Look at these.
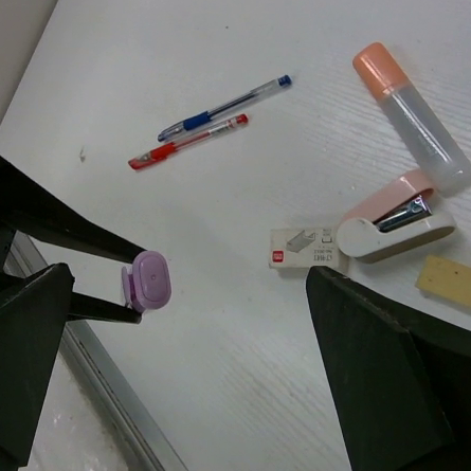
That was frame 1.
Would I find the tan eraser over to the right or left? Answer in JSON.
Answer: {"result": "right"}
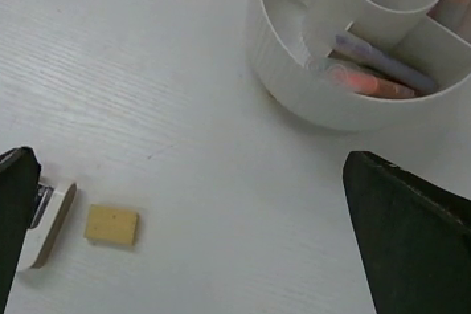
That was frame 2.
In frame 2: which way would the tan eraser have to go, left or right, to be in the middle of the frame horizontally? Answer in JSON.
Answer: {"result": "right"}
